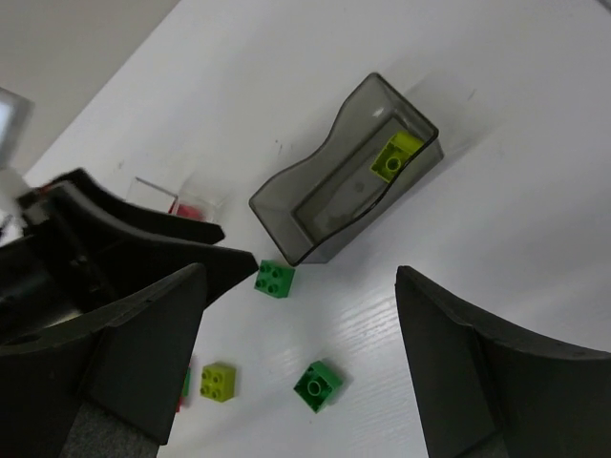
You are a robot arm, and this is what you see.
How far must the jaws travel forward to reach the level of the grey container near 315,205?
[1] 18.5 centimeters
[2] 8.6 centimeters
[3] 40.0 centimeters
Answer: 1
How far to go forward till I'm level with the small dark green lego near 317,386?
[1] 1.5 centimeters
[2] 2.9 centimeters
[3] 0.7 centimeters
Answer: 2
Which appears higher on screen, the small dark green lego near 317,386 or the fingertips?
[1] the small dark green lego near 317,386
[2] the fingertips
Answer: 2
